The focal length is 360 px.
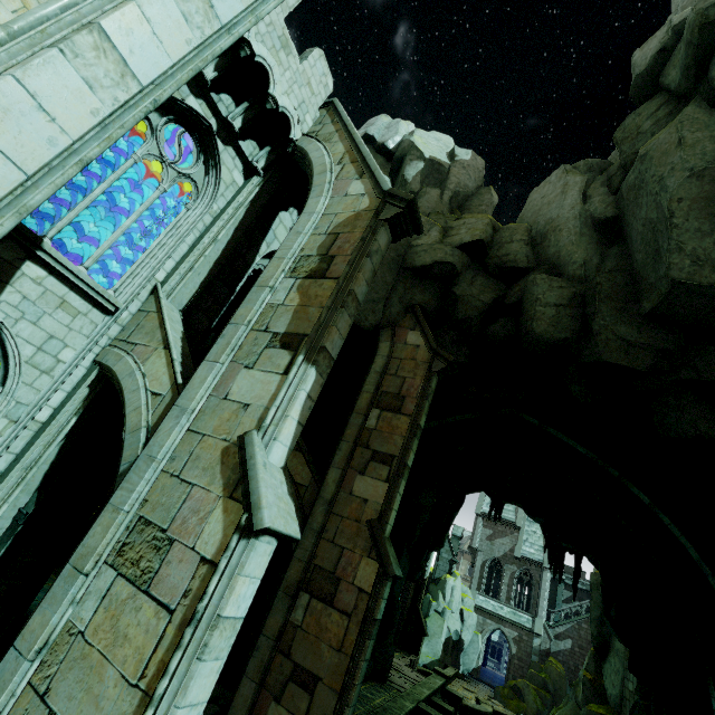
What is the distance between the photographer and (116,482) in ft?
18.5

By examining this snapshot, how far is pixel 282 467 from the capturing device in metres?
5.34

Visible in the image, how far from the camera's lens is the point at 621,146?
37.1ft

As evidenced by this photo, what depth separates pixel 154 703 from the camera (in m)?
3.63

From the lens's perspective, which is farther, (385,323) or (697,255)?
(385,323)

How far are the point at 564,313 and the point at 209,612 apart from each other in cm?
1112

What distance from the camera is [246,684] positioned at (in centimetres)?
844

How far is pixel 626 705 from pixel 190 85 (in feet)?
109

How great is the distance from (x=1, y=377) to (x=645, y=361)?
14.3m

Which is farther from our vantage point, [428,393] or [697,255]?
[428,393]

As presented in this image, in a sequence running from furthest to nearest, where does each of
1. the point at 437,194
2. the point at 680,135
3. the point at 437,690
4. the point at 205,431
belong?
the point at 437,690
the point at 437,194
the point at 680,135
the point at 205,431

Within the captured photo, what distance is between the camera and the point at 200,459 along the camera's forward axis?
5.30 meters

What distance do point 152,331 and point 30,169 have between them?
5860 millimetres

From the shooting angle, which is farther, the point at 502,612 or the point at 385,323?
the point at 502,612

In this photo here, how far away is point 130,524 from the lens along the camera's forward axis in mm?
5066

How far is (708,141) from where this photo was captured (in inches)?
316

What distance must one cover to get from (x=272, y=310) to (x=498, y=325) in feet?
29.9

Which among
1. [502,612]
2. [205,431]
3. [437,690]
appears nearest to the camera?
[205,431]

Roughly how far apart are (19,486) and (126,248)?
7790 millimetres

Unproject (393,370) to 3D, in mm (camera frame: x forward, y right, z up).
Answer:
(12172, 1236, -437)

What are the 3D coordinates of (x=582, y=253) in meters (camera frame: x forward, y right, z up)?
(11.34, 7.14, 3.31)

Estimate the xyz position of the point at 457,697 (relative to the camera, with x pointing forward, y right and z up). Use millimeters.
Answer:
(20234, 5659, -19254)

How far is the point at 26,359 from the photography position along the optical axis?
7.07 metres
